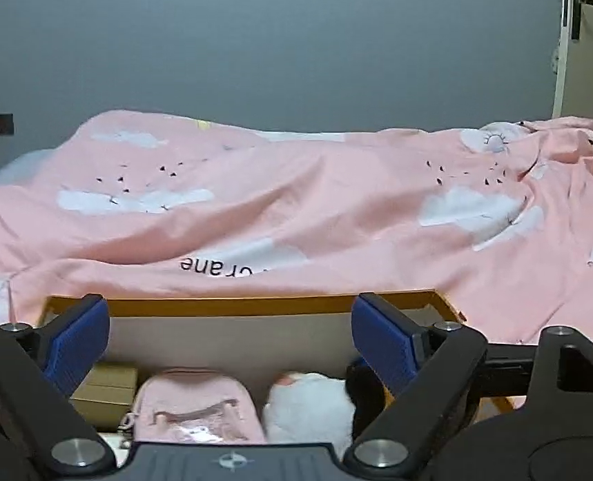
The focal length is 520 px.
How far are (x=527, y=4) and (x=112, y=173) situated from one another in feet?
6.35

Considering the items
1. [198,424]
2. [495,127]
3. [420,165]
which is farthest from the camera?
[495,127]

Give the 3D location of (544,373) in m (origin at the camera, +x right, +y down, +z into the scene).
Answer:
(0.043, 0.024, 0.080)

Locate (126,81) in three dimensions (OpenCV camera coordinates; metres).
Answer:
(-0.664, -0.622, 1.884)

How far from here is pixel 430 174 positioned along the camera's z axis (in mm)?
794

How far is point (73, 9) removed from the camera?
67.80 inches

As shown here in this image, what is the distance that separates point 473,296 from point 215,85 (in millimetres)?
1617

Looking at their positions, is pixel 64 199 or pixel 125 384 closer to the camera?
pixel 125 384

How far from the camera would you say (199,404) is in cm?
34.1

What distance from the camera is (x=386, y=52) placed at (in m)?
1.98

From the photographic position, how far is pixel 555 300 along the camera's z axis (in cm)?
56.2

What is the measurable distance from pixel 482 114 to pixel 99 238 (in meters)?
1.96

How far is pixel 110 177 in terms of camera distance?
2.763 feet

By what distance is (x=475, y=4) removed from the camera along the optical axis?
6.289 feet

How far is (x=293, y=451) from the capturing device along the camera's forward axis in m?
0.07

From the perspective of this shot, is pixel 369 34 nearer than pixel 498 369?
No

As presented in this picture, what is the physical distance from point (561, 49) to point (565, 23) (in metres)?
0.11

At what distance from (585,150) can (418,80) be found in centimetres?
110.1

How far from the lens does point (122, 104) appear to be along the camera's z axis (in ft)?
6.29

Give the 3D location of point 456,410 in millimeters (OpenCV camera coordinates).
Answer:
(28, 29, 82)

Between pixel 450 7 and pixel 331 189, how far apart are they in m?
1.63

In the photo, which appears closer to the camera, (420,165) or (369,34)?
(420,165)

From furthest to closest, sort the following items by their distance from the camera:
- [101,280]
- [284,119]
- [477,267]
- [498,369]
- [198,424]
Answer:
[284,119]
[477,267]
[101,280]
[198,424]
[498,369]
